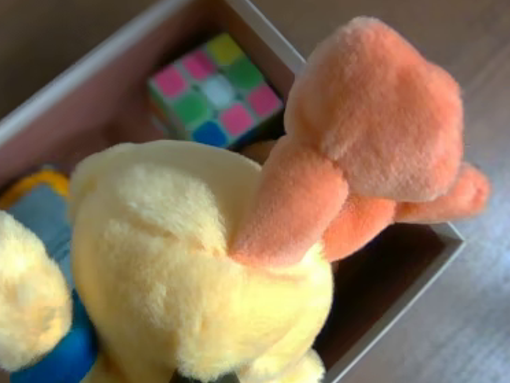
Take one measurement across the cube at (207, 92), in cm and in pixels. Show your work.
True size ≈ 5.9 cm
Endpoints: (182, 58), (243, 141)
Size in the image = sqrt((243 - 182)^2 + (141 - 58)^2) = 103 px
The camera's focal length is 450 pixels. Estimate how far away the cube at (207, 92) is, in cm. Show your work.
Distance = focal length * true size / size in the image = 450 * 5.9 / 103 = 25.8 cm
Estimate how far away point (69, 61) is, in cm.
30.9
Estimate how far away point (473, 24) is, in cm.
34.2
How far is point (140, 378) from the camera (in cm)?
9.7
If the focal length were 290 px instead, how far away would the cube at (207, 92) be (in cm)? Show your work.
Distance = focal length * true size / size in the image = 290 * 5.9 / 103 = 16.6 cm
